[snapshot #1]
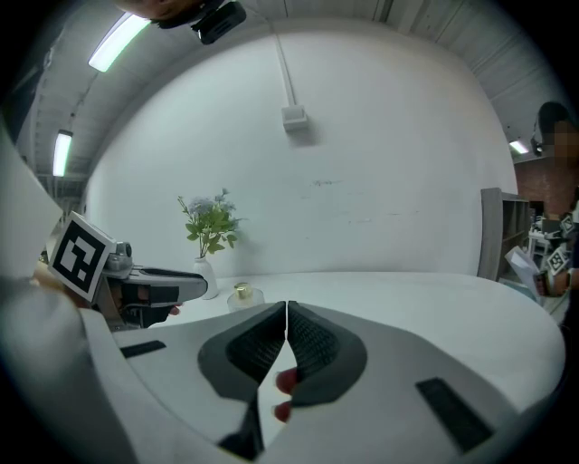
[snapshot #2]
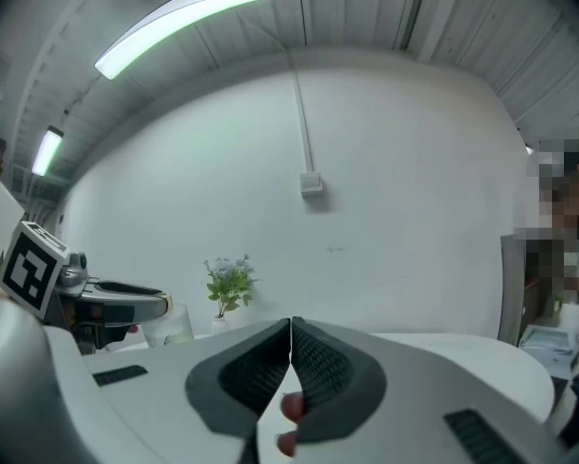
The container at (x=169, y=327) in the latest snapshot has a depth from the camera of 14 cm.
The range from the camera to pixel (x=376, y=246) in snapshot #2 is 55 cm.
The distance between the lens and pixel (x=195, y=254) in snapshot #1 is 55 cm.
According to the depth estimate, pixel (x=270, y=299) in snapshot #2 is 59 cm from the camera.
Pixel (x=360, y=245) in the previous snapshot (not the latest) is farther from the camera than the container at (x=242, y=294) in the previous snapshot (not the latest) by 24 cm.
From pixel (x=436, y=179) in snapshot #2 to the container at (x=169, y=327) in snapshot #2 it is 92 cm.
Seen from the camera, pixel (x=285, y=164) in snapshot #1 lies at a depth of 45 cm.
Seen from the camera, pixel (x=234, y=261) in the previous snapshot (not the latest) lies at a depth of 52 cm.
